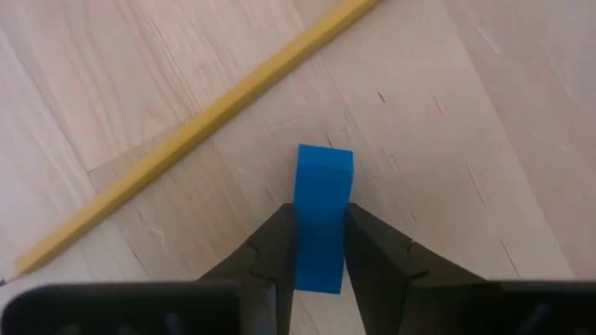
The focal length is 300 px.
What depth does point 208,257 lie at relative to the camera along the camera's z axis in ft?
0.30

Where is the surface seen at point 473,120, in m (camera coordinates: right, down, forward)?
(0.051, -0.013, 0.087)

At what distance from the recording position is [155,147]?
0.09m

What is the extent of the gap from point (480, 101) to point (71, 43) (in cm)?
11.7

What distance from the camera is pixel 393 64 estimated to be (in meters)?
0.08

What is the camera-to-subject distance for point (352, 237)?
8.5 cm

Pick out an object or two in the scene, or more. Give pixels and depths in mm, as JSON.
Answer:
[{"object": "small blue block", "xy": [322, 214], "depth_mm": 93}, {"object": "yellow pencil", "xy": [195, 135], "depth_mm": 86}]

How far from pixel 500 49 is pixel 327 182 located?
0.06 metres

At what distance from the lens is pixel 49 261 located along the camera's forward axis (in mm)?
90

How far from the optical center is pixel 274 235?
7.3 centimetres

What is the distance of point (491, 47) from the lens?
0.276ft

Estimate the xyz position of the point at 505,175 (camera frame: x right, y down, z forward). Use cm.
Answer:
(6.1, 0.3, 8.9)

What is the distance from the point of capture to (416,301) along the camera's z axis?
58 mm

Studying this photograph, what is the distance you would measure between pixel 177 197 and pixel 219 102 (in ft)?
0.10

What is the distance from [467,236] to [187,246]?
0.275 ft
